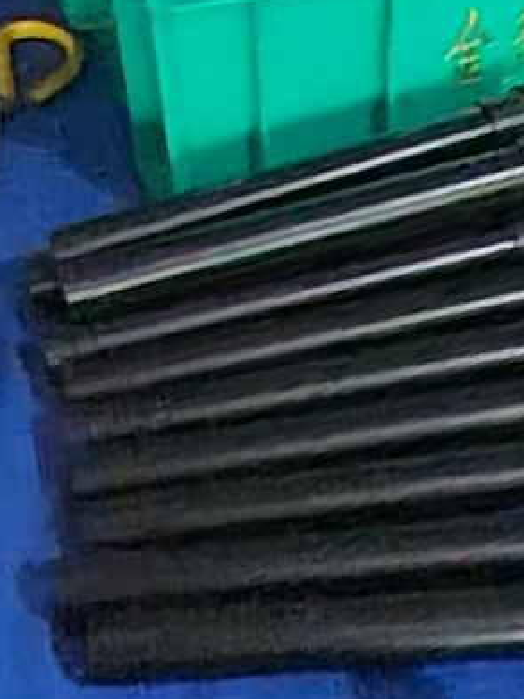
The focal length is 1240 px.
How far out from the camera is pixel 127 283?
0.536 meters

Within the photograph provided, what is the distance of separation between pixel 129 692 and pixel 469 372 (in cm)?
18.5

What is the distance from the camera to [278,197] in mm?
556

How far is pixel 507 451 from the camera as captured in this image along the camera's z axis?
46.9 cm

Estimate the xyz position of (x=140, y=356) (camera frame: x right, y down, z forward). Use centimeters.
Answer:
(-5.1, 0.3, 52.2)

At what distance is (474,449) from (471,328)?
6.9 cm

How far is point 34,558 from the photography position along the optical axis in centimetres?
45.1

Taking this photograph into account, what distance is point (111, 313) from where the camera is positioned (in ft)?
1.747

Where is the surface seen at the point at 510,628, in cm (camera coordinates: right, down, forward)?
(8.4, 9.4, 41.4)

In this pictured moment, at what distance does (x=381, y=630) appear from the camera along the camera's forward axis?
421 mm

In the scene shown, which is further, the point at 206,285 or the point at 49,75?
the point at 49,75

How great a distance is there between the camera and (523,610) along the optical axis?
0.417 metres

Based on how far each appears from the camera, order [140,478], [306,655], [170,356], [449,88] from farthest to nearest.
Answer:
[449,88], [170,356], [140,478], [306,655]

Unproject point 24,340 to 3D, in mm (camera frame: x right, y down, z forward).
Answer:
(-101, -4, 535)

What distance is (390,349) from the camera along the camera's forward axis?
51.3 centimetres

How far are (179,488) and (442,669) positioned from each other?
119 mm

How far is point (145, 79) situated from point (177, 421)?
189 millimetres

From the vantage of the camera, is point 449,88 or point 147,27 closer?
point 147,27

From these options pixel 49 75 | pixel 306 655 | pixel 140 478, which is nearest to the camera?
pixel 306 655

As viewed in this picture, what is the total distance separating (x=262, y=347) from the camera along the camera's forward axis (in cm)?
51.8

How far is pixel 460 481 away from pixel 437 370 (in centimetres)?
5.9

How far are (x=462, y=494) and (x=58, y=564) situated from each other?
14.9 cm

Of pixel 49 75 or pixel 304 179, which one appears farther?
pixel 49 75
